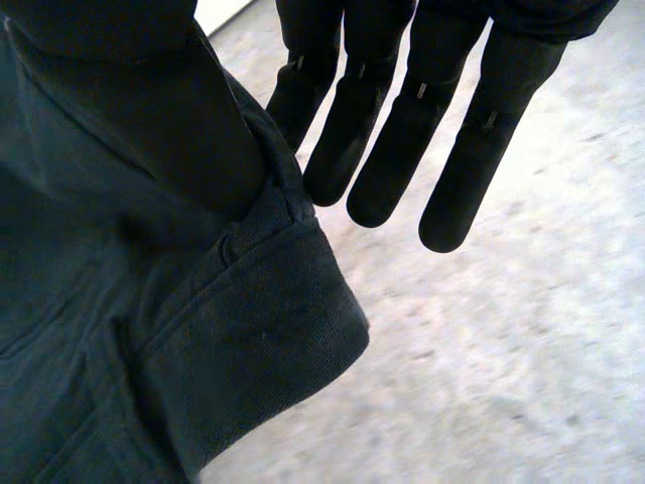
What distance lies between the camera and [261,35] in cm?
93.9

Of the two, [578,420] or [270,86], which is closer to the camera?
[578,420]

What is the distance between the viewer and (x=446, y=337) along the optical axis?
44.9 cm

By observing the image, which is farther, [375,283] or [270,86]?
[270,86]

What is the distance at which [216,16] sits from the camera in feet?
3.151

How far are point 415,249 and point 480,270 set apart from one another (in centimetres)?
8.2

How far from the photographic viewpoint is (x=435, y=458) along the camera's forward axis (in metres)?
0.392

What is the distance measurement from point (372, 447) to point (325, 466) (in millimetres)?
52

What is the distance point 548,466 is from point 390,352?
0.594 ft

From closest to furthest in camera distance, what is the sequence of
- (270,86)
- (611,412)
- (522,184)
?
(611,412) < (522,184) < (270,86)

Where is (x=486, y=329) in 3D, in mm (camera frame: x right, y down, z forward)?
(189, 103, 448)

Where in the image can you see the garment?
[132, 334]

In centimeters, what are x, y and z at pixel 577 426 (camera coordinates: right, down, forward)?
(25.7, 18.6, 39.0)

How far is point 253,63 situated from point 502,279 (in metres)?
0.709

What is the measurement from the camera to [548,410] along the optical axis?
0.400 m

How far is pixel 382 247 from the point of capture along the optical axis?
0.520m

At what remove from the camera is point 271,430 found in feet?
1.395

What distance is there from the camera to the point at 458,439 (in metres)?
0.398
